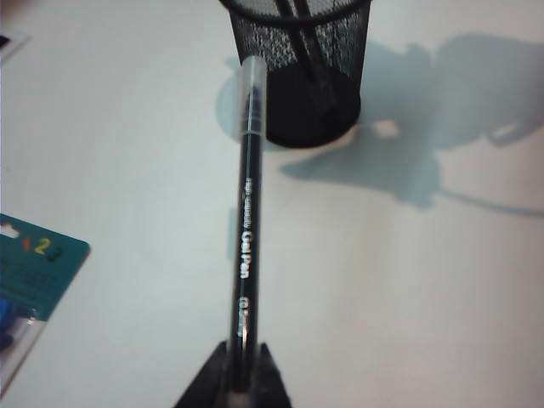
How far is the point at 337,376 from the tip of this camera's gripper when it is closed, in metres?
0.120

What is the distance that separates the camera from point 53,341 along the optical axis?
219 mm

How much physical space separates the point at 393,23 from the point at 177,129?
202mm

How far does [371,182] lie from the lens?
0.252 m

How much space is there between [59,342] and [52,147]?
0.148m

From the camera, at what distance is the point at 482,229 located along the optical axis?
22.9 centimetres

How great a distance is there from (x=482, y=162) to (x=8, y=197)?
0.323 m

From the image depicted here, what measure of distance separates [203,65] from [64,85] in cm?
11.8

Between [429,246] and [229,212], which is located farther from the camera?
[229,212]

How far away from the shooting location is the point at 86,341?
217 millimetres

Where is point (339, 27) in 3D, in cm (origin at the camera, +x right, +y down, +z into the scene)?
(3.1, -9.0, 19.6)

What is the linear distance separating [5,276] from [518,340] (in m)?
0.296

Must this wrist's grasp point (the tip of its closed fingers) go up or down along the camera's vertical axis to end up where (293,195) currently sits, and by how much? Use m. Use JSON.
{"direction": "up", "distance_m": 0.044}

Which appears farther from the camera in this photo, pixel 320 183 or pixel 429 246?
pixel 320 183

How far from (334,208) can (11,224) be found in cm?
21.5

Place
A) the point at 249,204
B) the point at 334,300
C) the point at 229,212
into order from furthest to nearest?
1. the point at 229,212
2. the point at 334,300
3. the point at 249,204

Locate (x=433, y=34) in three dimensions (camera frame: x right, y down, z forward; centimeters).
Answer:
(12.6, -13.9, 31.7)

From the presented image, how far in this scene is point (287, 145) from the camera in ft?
0.893

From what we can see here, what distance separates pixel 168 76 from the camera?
319mm

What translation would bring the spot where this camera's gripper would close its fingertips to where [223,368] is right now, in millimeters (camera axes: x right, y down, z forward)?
(-3, -2, -10)

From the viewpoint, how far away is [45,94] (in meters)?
0.321

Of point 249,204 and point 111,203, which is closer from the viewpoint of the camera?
point 249,204

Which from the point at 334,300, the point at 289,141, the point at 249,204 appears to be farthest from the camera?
the point at 289,141

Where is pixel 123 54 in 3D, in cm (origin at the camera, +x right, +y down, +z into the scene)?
(-13.5, -13.1, 33.8)

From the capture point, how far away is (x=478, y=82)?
0.938 feet

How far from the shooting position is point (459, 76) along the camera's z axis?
291 mm

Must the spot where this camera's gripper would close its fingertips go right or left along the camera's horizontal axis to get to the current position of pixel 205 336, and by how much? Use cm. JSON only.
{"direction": "left", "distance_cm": 3.1}
